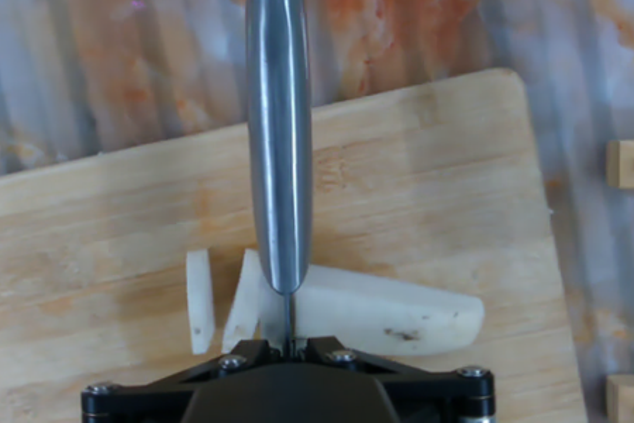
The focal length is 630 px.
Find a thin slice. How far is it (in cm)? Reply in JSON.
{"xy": [200, 309], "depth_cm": 27.1}
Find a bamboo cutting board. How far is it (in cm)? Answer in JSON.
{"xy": [13, 302], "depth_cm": 30.1}
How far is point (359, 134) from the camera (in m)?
0.289
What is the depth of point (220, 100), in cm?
30.7
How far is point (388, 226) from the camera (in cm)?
29.2
